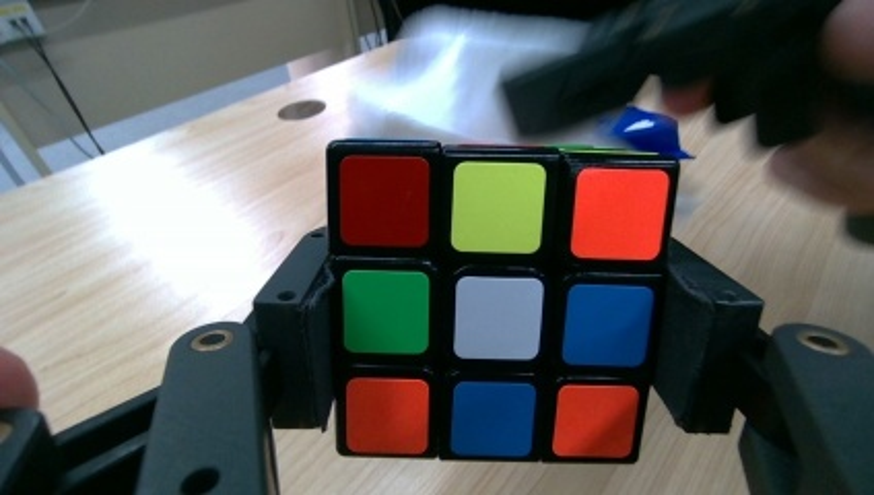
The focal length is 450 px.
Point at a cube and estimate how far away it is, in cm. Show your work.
Pixel: (497, 298)
Edges: (490, 458), (503, 147)
Span in the image = sqrt((503 - 490)^2 + (458 - 147)^2) = 311 px
True span ≈ 6.0 cm
Depth = focal length * true span / span in the image = 450 * 6.0 / 311 = 8.7 cm
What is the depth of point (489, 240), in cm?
8.0
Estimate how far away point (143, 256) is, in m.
0.289
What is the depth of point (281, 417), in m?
0.076
